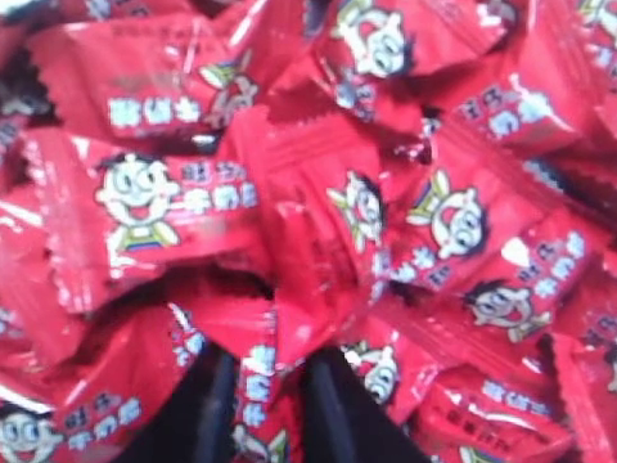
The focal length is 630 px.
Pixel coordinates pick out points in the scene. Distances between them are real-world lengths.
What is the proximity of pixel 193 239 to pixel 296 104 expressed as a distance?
3.0 cm

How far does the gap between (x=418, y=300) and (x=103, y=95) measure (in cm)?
6.5

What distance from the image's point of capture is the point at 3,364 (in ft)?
0.344

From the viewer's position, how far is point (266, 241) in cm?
10.4

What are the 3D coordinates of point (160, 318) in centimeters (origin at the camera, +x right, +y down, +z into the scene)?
(-2.8, 1.6, 11.8)

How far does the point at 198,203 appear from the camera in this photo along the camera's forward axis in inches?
3.91

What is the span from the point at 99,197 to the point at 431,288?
58mm

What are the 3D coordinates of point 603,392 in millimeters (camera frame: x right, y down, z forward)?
(55, 30, 123)

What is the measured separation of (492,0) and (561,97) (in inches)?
0.77

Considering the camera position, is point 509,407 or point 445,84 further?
point 509,407

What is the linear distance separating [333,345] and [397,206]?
0.089ft

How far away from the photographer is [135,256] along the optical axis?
99 millimetres

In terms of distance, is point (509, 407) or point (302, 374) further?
point (509, 407)

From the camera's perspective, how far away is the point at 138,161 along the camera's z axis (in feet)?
0.320

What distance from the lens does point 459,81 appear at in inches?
4.41

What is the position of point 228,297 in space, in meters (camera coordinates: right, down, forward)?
(-0.015, 0.012, 0.114)

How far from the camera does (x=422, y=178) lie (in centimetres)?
10.8

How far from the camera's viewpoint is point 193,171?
0.099 m

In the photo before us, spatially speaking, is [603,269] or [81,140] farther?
[603,269]

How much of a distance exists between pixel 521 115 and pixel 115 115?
0.067 metres

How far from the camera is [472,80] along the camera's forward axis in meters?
0.111
